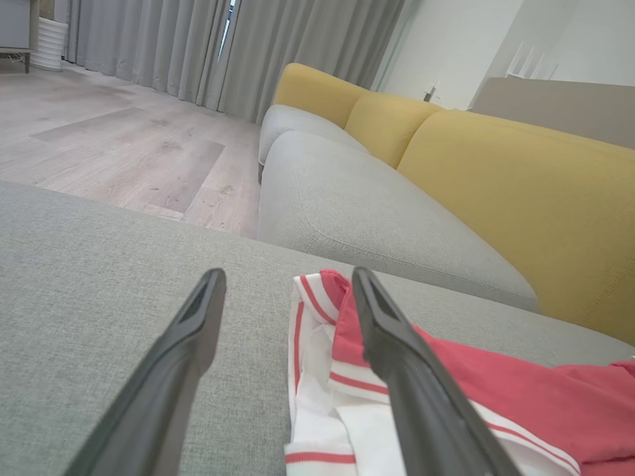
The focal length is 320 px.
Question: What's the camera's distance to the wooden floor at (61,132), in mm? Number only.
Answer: 1352

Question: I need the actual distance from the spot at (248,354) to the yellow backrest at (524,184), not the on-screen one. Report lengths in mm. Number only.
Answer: 936

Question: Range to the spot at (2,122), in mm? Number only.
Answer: 1214

